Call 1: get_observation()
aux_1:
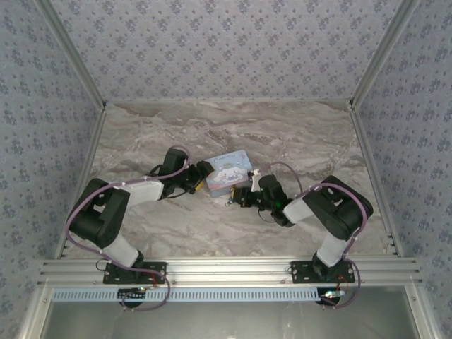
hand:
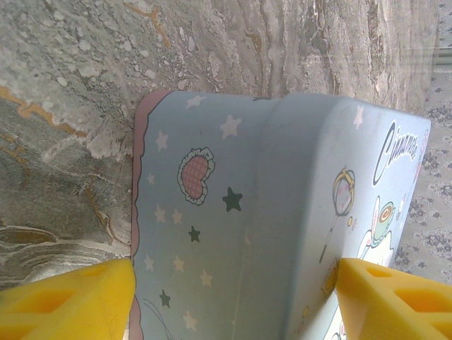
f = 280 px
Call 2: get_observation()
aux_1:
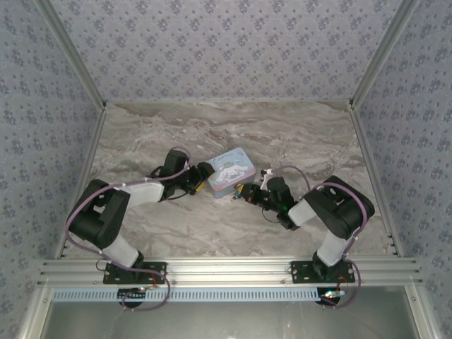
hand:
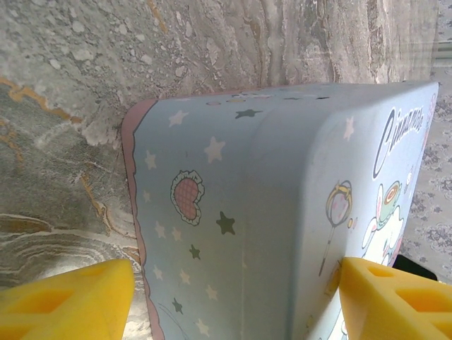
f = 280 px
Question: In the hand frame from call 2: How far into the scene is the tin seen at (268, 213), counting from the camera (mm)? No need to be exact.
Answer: 59

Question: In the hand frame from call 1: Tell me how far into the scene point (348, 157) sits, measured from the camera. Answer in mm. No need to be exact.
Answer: 74

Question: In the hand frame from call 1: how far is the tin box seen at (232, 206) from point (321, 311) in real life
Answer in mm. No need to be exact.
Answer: 47

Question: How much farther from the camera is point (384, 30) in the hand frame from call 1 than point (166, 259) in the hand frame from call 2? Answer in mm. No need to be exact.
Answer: 200

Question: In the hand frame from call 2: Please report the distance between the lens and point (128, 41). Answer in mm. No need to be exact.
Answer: 96

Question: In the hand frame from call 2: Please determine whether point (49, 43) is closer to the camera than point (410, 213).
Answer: yes

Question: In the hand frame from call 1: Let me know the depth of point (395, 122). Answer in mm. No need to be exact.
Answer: 98

